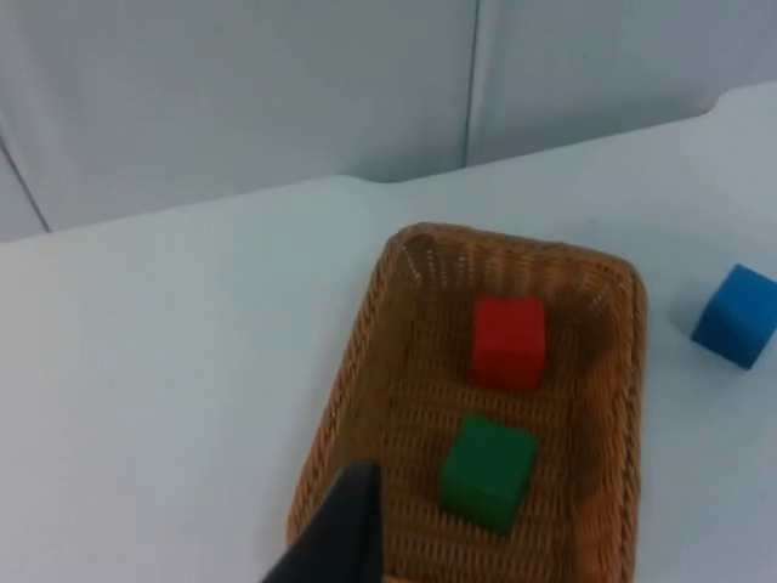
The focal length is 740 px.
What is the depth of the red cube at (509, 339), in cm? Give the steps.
True span: about 6.7 cm
Opposite edges: (508, 390), (511, 299)
Span in the image = sqrt((511 - 508)^2 + (390 - 299)^2) = 91 px
Distance from the camera = focal length * true span / span in the image = 740 * 6.7 / 91 = 54.5 cm
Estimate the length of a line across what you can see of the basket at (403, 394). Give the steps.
True span: about 19.3 cm
Opposite edges: (334, 387), (637, 437)
Span in the image = sqrt((637 - 334)^2 + (437 - 387)^2) = 307 px
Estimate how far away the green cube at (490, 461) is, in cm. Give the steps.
True span: about 6.2 cm
Opposite edges: (468, 518), (504, 427)
Span in the image = sqrt((504 - 468)^2 + (518 - 427)^2) = 98 px
Distance from the camera = focal length * true span / span in the image = 740 * 6.2 / 98 = 46.8 cm
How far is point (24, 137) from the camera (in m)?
0.584
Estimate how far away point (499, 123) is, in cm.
72.5
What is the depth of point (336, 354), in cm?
58.0
